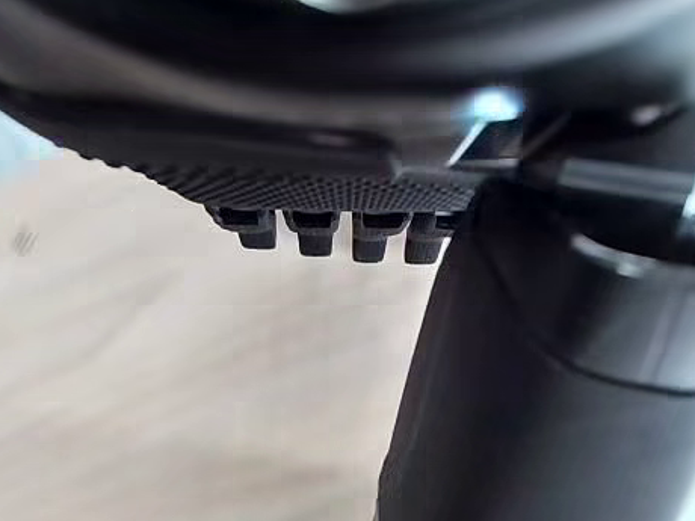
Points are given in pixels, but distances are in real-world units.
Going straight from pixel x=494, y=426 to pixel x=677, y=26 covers 4 centimeters.
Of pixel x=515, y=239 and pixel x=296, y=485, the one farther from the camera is pixel x=296, y=485.
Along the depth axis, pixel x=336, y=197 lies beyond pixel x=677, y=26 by 3 centimeters.
